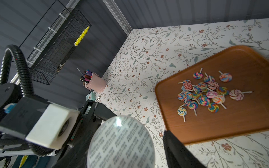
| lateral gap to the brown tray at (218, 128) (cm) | 23.2 right |
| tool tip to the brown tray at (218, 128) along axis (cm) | 11.2 |
